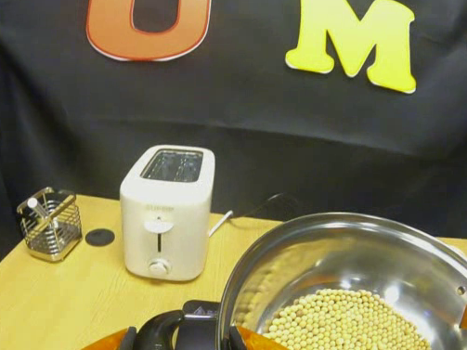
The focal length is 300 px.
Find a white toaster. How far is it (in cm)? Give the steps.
Pixel: (167, 187)
Opposite edges: (122, 208), (209, 216)
Apparent size = sqrt((209 - 122)**2 + (216 - 208)**2) = 87 px
True size ~ 11.4 cm
Distance = focal length * true size / apparent size = 300 * 11.4 / 87 = 39.3 cm
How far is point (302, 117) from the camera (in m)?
0.640
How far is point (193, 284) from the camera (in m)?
0.441
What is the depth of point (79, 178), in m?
0.747
